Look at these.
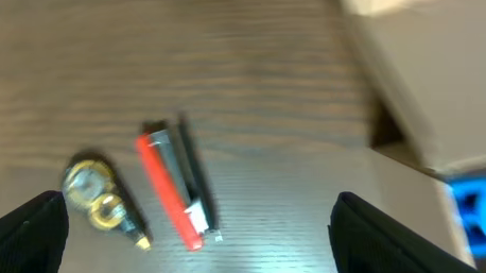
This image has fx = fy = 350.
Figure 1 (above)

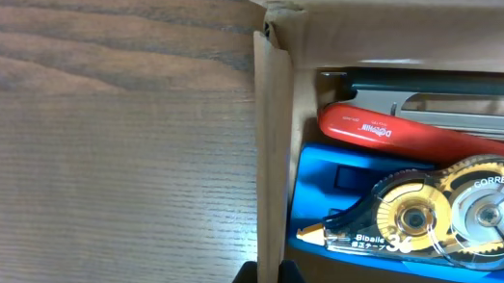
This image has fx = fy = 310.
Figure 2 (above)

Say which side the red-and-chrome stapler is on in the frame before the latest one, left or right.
Left
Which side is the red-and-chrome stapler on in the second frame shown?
Right
